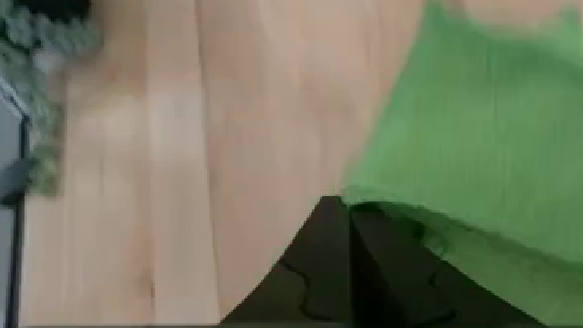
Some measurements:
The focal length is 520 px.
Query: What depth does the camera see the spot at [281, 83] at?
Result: Around 23 centimeters
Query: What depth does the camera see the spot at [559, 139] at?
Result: Around 14 centimeters
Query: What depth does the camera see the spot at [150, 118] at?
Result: Around 29 centimeters
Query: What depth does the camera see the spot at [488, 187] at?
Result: Around 15 centimeters
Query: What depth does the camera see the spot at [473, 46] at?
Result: Around 17 centimeters
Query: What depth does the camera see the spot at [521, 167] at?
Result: Around 15 centimeters
